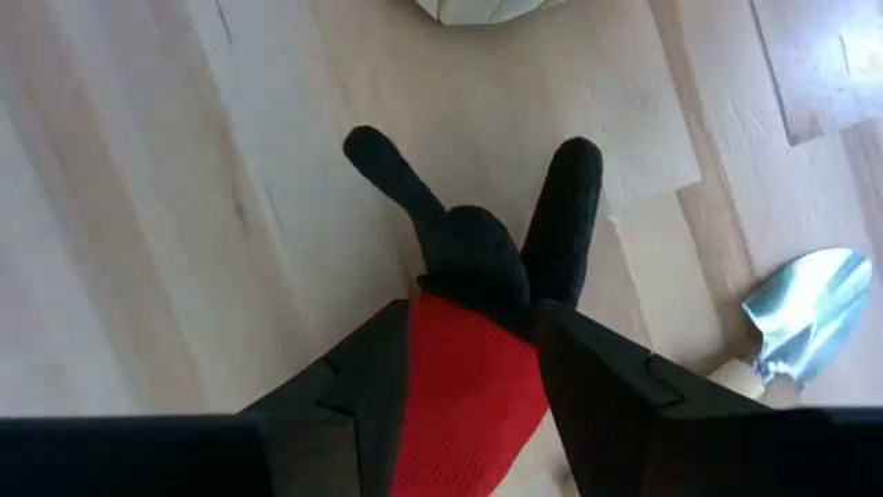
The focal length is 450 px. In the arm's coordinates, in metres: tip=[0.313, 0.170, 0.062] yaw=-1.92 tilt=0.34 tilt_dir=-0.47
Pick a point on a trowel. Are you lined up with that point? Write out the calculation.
Trowel: at (805, 308)
Spot straight below the gripper: (467, 301)
Error right in the picture ≈ 0.155 m
Error up in the picture ≈ -0.011 m
Picture right, in the arm's axes = (cos(yaw), sin(yaw)) = (cos(-1.92), sin(-1.92)) = (-0.342, -0.940)
Picture up, in the arm's axes = (-sin(yaw), cos(yaw)) = (0.940, -0.342)
Move = error right × picture right + error up × picture up = 0.155 × (-0.342, -0.940) + (-0.011) × (0.940, -0.342) = (-0.063, -0.142) m
Goal = tip + move = (0.313, 0.170) + (-0.063, -0.142) = (0.250, 0.028) m
Length of the move = √((-0.063)² + (-0.142)²) = 0.155 m
Lined up (within 0.02 m)? 0.155 ≥ 0.02, so no
